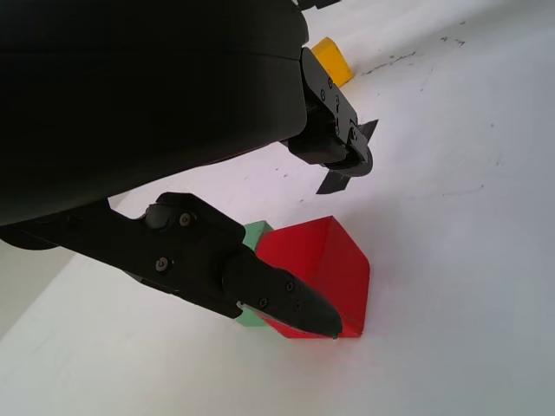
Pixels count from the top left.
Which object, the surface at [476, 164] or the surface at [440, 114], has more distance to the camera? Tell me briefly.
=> The surface at [440, 114], by depth.
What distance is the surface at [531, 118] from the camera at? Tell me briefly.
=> 20.7 cm.
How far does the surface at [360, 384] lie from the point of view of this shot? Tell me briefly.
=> About 15.9 cm.
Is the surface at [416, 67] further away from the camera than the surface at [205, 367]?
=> Yep
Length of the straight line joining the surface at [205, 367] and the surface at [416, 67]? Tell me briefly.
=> Somewhere around 31.7 cm.
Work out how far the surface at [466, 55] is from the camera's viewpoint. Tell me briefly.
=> The depth is 29.0 cm.
